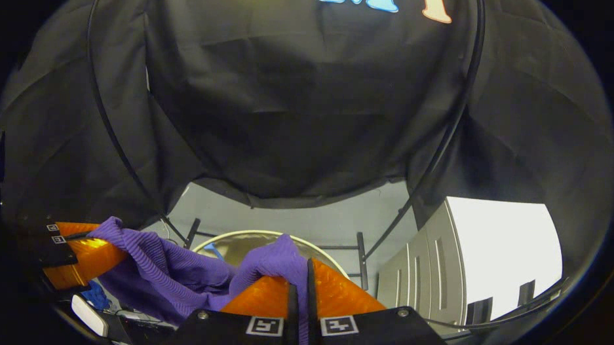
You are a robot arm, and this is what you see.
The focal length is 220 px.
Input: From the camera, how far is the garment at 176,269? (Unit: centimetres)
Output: Approximately 13.8 cm.
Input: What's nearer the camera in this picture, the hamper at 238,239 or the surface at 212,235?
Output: The hamper at 238,239, it seems.
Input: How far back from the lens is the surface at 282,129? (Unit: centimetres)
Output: 93.9 cm.
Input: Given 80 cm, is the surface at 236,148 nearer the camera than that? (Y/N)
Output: N
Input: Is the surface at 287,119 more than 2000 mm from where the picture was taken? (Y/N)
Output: N
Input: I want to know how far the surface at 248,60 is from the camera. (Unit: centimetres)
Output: The camera is 73.0 cm from the surface at 248,60.
